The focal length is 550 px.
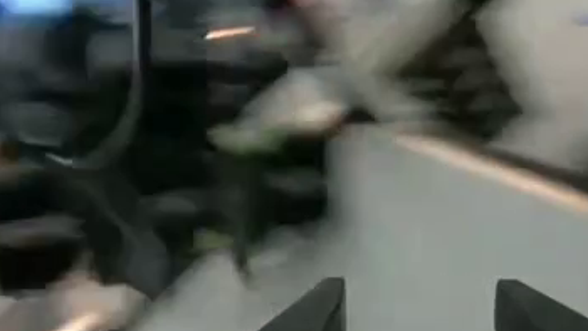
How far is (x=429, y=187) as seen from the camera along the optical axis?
57.9 centimetres

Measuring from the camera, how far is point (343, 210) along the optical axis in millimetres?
652

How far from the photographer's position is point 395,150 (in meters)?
0.69

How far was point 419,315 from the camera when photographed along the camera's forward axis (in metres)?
0.44

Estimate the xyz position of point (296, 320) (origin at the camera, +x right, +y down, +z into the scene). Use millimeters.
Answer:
(0, 24, 84)

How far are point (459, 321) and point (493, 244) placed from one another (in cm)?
8.1

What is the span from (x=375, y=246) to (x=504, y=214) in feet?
0.46

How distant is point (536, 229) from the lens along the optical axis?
432mm

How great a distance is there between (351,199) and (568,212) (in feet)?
0.94

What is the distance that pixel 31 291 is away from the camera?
0.973ft

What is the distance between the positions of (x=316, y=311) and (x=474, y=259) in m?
0.40

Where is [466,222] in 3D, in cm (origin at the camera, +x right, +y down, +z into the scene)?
(16.2, 5.3, 49.5)

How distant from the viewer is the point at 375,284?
508 millimetres

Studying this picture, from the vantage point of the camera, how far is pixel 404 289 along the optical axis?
18.79 inches

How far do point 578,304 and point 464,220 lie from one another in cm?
15.9

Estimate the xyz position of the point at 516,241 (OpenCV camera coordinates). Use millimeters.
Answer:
(187, 63, 436)

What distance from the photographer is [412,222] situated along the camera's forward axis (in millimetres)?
547
